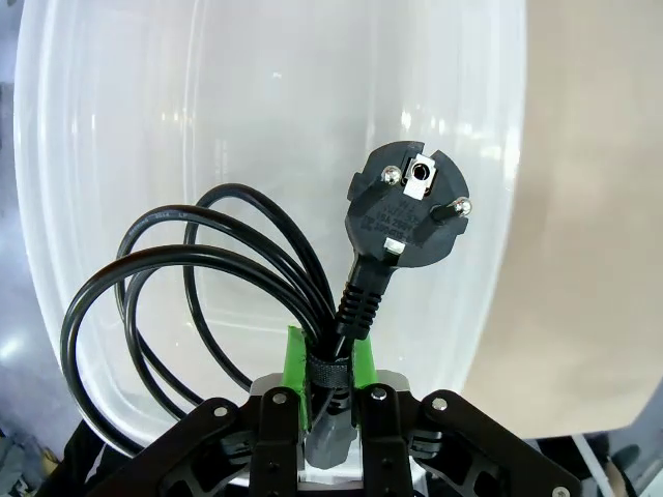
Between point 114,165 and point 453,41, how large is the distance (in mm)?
224

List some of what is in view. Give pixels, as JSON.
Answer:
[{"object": "cable", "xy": [225, 259]}]

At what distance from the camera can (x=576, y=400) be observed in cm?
30.6

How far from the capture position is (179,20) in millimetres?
194

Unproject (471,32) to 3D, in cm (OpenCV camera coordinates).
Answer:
(9.1, -14.4, 20.1)

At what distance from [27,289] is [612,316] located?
79.12 inches

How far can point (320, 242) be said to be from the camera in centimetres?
24.9

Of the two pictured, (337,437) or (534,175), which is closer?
(337,437)

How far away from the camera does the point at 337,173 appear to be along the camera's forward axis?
0.231 m

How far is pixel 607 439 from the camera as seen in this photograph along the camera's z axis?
1.427 m

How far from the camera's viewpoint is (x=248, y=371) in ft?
0.915

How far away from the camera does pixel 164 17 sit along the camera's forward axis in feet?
0.621

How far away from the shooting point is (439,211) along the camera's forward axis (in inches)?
4.23

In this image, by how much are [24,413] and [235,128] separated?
268.0 cm

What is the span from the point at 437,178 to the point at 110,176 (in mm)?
186

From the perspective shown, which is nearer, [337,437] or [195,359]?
[337,437]

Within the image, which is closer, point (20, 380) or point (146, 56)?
point (146, 56)

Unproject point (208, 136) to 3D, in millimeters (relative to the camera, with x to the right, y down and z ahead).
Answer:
(-79, -77, 225)
